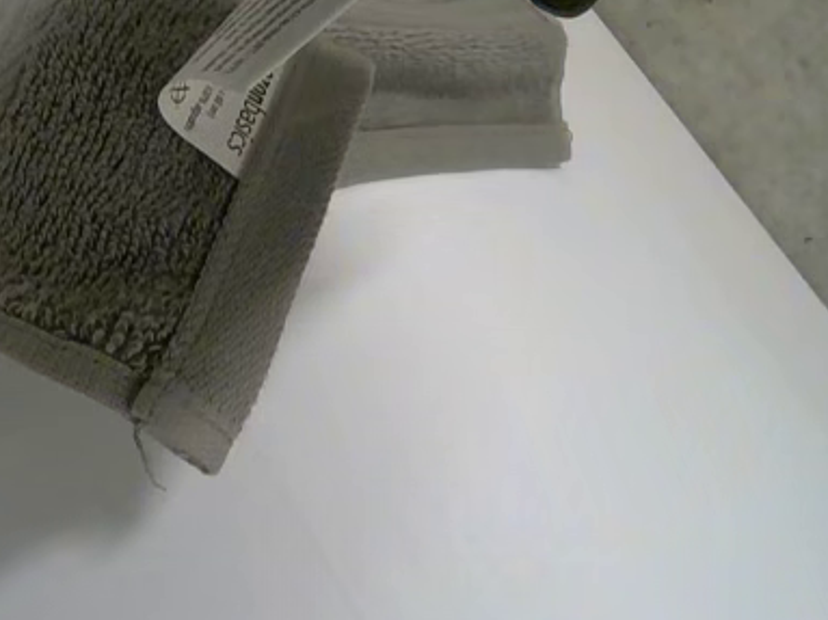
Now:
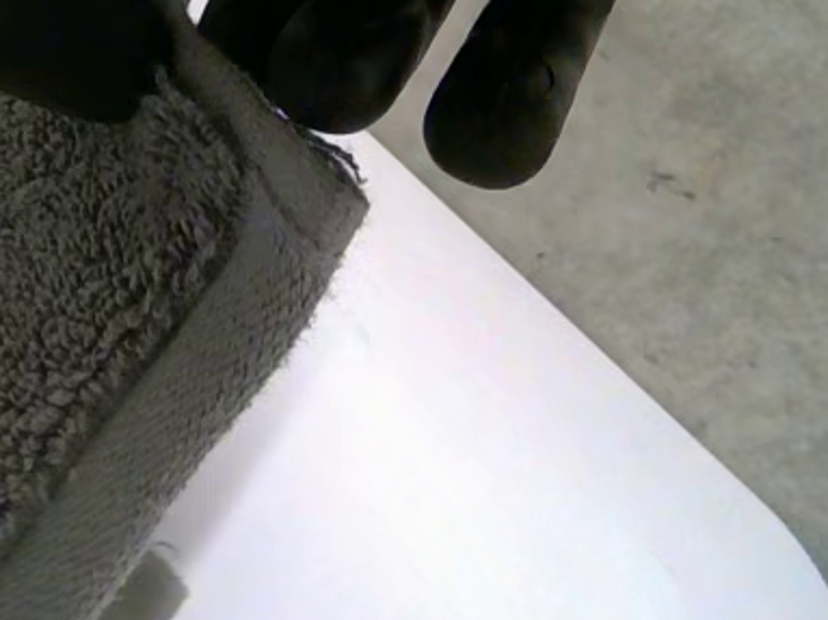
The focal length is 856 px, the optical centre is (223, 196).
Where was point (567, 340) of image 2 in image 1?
[821, 319]
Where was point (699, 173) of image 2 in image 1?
out of view
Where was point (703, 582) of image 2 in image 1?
out of view
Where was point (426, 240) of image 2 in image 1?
[708, 202]
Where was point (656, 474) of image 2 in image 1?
out of view
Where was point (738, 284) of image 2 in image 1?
out of view
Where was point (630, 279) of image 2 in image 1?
out of view
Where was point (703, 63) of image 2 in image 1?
out of view
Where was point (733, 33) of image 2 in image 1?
out of view
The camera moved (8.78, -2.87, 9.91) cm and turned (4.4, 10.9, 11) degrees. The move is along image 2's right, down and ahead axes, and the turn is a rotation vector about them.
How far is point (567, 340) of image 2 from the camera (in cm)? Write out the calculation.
Same point in image 1: (821, 319)
Lens distortion: small
With the camera's turn undone = (821, 319) rotated by (-4.4, -10.9, -11) degrees = (626, 279)
Shift in y = 279 - 340 = -61 px
Pixels from centre = 279 - 196 = 83 px
Depth = (focal length * move down - pixels from centre * move ahead) / shift = (856 * (-2.87) - 83 * 9.91) / (-61) = (-2456.72 - 822.53) / (-61) = -3279.25 / (-61) = 53.8 cm
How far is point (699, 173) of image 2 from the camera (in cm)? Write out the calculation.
Same point in image 1: out of view, so can't triangulate
Depth by eye ~ 51.3 cm
